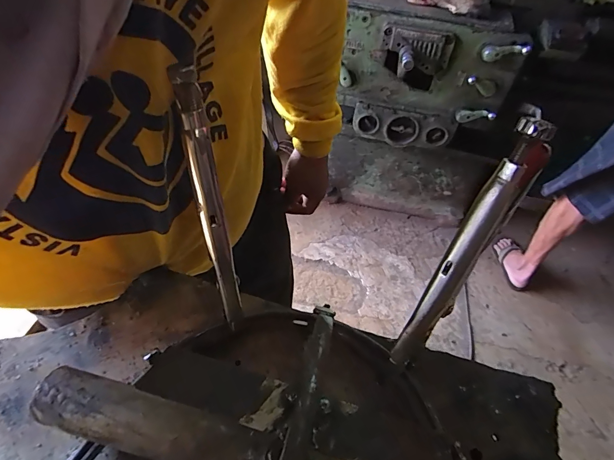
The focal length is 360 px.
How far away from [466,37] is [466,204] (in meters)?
0.690

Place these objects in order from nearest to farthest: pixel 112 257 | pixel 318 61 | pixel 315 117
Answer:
1. pixel 112 257
2. pixel 318 61
3. pixel 315 117

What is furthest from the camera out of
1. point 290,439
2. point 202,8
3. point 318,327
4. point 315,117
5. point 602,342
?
point 602,342

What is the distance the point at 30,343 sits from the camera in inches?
10.40

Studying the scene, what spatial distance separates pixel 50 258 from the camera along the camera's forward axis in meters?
0.226

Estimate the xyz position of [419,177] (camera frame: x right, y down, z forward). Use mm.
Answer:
(468, -218, 1498)

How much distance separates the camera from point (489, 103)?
3.623 ft

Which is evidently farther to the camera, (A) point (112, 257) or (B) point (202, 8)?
(A) point (112, 257)

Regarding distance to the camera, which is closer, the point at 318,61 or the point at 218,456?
the point at 218,456

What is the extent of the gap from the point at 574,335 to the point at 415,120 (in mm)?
922

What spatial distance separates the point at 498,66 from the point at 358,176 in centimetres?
65.5

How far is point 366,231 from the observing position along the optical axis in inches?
59.51

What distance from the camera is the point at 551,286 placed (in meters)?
1.349

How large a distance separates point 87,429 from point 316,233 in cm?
129.1

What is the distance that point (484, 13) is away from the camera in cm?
99.1

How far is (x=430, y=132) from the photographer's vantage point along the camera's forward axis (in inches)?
48.95

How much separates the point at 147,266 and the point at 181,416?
127 millimetres

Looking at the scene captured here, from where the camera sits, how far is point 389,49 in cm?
106.1

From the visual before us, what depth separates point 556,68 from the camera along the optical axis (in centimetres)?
105.7

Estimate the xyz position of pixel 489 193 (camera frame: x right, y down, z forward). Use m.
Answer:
(0.091, -0.018, 0.180)

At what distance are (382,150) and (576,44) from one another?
0.664 meters

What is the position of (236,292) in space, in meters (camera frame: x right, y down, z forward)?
(-0.047, 0.041, 0.236)

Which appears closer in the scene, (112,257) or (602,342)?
(112,257)
